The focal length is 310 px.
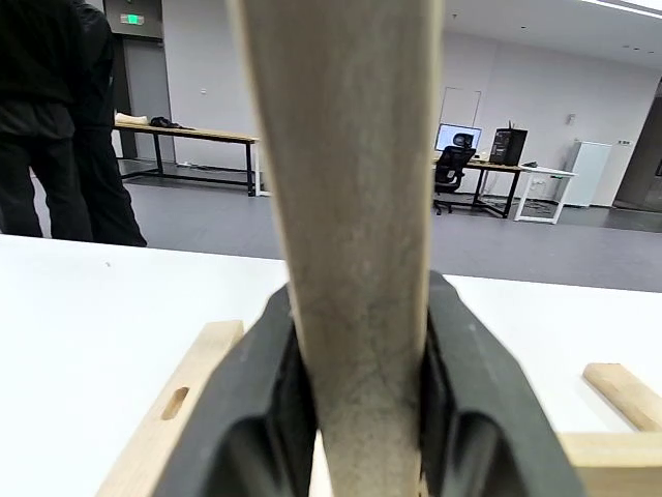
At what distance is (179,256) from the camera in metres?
0.453

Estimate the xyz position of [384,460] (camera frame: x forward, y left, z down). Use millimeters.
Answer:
(71, -10, 45)

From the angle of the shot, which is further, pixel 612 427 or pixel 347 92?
pixel 612 427

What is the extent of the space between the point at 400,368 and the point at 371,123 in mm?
44

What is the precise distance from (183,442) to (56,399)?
0.278m

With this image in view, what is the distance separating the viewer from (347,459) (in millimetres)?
72

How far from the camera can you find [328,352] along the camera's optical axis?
6.0 centimetres

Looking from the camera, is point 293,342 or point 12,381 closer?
point 293,342

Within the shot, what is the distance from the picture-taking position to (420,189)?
5.1 centimetres

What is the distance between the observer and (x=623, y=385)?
27.6cm

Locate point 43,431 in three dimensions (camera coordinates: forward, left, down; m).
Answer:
(0.213, 0.204, 0.117)

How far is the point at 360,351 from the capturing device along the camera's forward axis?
5.9 cm

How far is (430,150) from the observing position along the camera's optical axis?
0.050 meters

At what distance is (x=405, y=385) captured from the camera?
0.203 feet

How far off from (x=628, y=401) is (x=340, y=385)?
32.8cm

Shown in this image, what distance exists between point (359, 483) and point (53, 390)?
287mm

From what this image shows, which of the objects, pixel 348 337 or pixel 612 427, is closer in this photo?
pixel 348 337

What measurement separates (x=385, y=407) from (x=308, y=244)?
3.7 centimetres

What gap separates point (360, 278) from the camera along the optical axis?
0.180 feet

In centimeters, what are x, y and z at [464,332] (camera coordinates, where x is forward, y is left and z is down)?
(6.2, -2.5, 1.4)

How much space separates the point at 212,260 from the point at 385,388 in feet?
1.415
